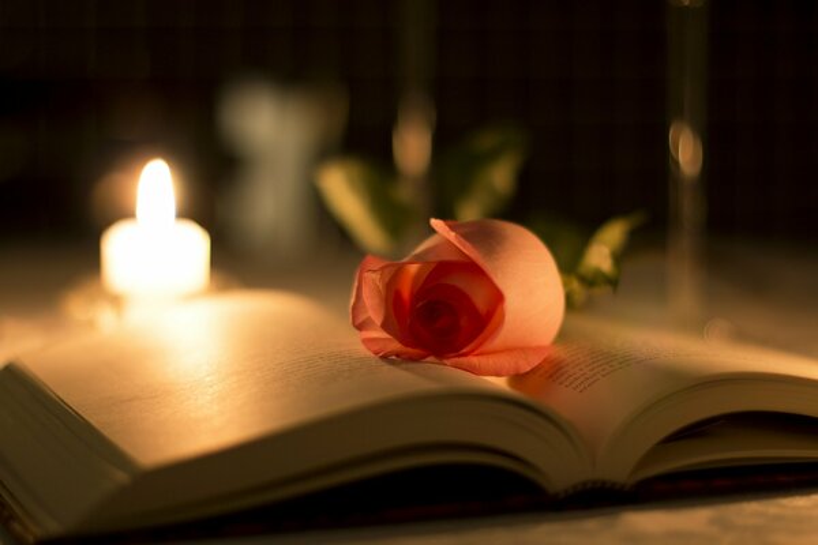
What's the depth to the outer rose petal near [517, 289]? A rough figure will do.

51 centimetres

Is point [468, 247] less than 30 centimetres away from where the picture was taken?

No

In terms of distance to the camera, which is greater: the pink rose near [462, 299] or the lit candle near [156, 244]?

The lit candle

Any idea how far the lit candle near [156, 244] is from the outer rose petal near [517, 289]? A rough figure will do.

24 centimetres

